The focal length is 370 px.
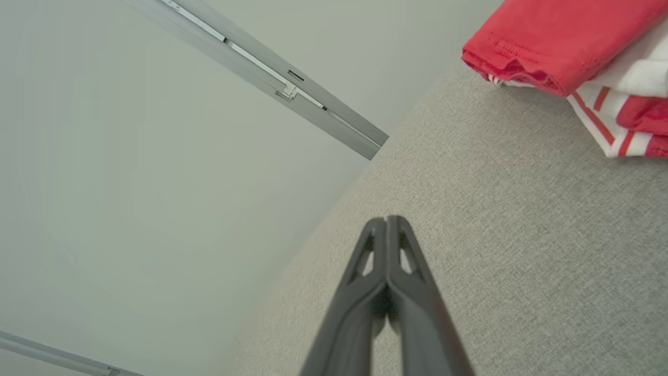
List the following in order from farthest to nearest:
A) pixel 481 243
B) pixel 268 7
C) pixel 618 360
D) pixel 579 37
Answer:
pixel 268 7, pixel 481 243, pixel 579 37, pixel 618 360

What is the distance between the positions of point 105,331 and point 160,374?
0.223m

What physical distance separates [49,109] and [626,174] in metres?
0.917

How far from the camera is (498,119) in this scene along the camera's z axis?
281mm

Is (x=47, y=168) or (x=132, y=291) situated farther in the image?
(x=132, y=291)

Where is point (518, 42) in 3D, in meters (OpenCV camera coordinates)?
(0.113, -0.090, 0.215)

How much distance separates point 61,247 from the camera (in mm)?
899

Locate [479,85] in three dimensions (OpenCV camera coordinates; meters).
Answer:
(0.138, -0.097, 0.336)

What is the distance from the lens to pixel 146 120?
0.776 m

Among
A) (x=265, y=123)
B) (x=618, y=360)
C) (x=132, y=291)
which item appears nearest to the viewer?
(x=618, y=360)

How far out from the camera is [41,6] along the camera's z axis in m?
0.662

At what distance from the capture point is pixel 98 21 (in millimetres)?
682

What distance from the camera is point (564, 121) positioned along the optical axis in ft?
0.726

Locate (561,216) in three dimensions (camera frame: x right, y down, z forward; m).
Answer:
(0.127, 0.016, 0.191)

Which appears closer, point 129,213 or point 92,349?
point 129,213

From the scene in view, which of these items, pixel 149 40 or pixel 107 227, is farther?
pixel 107 227

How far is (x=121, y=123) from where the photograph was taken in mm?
776

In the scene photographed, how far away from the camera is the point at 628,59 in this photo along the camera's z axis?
0.158 meters

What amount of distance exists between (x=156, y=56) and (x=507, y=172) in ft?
2.283

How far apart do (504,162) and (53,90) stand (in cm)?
82.5

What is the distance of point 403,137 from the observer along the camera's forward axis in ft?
1.428

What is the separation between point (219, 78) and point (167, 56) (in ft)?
0.315

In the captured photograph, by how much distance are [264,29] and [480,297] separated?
2.176 feet
